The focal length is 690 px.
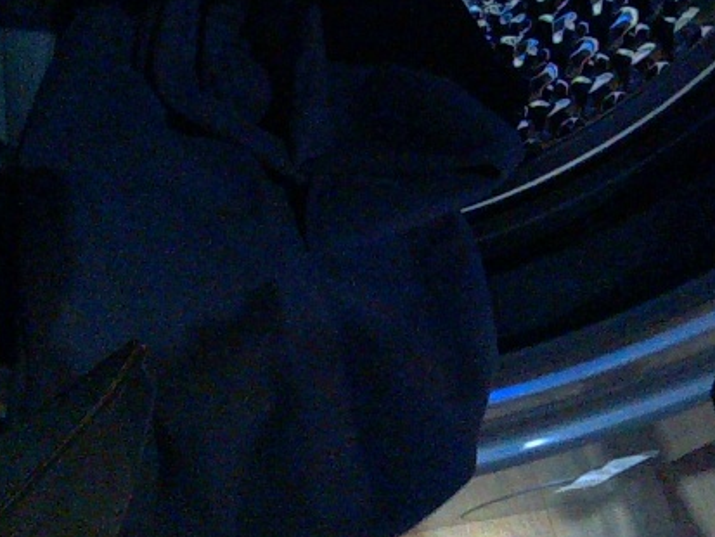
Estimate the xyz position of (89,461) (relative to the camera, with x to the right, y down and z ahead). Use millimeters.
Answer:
(-31, 23, 82)

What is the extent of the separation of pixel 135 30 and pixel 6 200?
14.0 centimetres

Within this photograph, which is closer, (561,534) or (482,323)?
(482,323)

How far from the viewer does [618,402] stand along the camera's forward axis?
324mm

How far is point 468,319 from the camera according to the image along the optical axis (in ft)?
0.919

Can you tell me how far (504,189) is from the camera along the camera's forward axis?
322 millimetres

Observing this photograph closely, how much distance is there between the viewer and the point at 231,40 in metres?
0.343

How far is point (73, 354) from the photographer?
0.225 metres

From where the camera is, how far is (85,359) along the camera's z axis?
226 millimetres

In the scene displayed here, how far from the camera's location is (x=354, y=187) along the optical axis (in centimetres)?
29.5

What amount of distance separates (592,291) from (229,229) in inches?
5.95

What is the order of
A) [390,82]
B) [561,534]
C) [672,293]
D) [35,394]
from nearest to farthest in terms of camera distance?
[35,394] → [672,293] → [390,82] → [561,534]

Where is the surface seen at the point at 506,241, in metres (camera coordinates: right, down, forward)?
(0.068, -0.012, 0.314)

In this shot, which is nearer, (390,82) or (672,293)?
(672,293)

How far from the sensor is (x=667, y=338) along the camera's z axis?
28.2cm

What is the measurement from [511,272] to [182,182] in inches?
5.79

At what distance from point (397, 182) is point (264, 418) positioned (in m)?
0.110

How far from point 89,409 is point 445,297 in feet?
0.697

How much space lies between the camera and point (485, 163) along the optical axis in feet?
0.946

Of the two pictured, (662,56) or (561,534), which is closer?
(662,56)

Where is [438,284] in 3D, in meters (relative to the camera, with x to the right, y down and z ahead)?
(0.034, 0.007, 0.286)

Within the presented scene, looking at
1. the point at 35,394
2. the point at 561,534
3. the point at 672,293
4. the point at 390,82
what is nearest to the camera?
the point at 35,394

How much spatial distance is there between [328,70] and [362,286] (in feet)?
0.433
